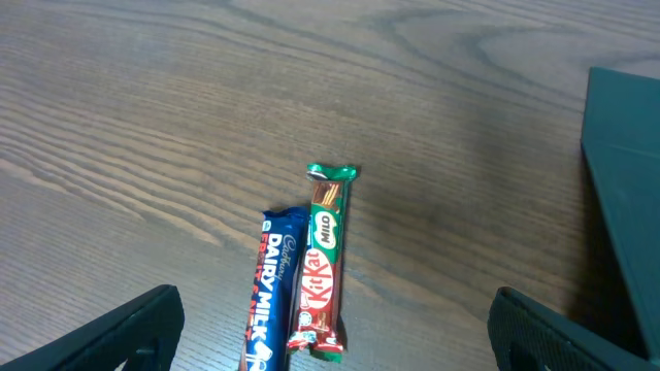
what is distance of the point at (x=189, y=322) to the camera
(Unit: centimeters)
Looks like 25.3 centimeters.
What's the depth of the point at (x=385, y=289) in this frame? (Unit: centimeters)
It's roughly 24.9 centimeters from the lens.
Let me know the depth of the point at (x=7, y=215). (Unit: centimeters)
Estimated at 29.7 centimeters.
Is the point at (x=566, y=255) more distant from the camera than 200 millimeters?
Yes.
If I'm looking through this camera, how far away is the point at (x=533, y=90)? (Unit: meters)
About 0.294 meters.
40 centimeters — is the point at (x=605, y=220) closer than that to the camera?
Yes.
